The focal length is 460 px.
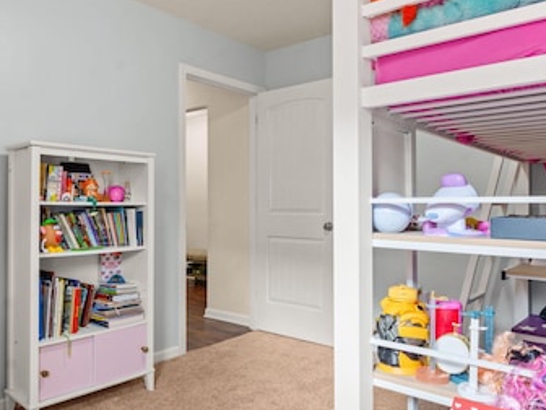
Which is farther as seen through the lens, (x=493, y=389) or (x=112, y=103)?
(x=112, y=103)

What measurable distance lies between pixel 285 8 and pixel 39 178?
6.33 feet

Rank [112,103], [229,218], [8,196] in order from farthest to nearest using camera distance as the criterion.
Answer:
[229,218] > [112,103] > [8,196]

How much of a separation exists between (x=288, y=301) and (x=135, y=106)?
1881 mm

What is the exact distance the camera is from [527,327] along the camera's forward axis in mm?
2260

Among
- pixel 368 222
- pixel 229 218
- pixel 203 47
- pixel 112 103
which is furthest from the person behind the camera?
pixel 229 218

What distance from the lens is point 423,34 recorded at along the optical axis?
90cm

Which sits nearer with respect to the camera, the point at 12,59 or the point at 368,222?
the point at 368,222

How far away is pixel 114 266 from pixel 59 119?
0.91 m

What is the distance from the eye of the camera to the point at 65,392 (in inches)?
91.4

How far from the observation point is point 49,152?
7.50 feet

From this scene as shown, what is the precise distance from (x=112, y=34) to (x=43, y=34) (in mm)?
444

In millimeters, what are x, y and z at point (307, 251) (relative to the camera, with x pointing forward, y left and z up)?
(3644, -275, -366)

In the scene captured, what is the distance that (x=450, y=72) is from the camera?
2.93 ft

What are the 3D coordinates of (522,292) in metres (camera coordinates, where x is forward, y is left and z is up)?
(2.68, -1.46, -0.51)

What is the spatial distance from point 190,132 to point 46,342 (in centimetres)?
443

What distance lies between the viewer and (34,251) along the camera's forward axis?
2221 millimetres

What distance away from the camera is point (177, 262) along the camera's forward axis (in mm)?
3301

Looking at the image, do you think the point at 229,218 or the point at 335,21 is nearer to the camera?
the point at 335,21

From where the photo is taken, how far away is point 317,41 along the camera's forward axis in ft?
12.2

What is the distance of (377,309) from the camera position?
3278 mm

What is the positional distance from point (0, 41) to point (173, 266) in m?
1.69

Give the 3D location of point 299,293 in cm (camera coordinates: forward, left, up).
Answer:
(367, -21, -70)
